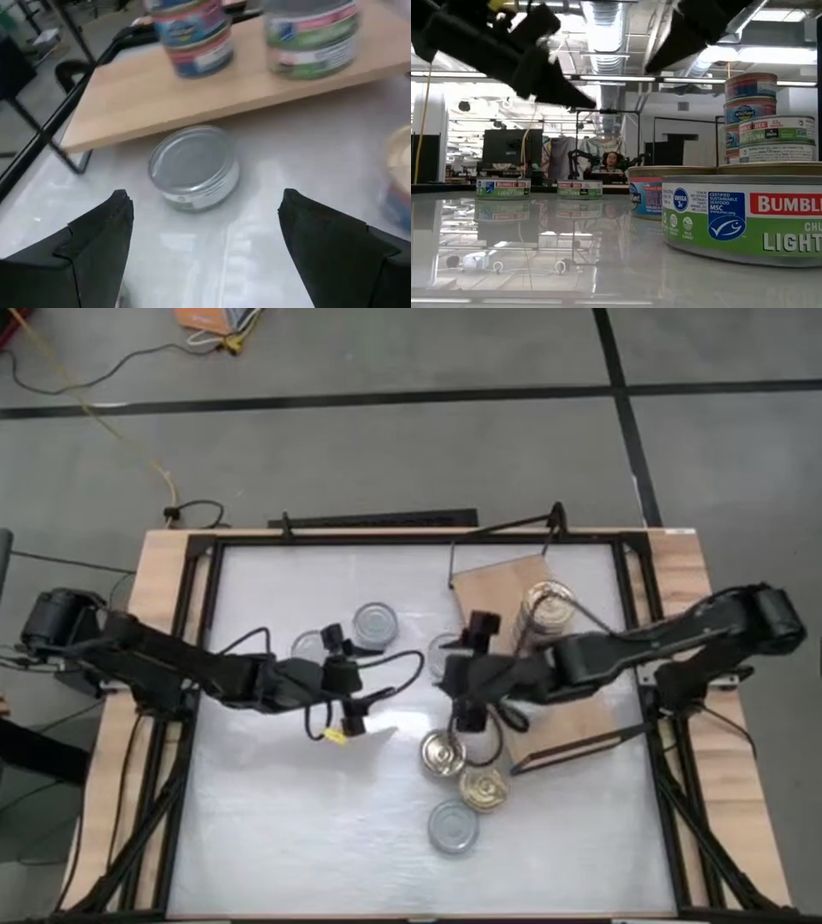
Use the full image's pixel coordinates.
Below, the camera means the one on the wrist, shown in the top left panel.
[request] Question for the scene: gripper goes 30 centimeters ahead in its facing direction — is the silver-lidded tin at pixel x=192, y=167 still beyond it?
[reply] No
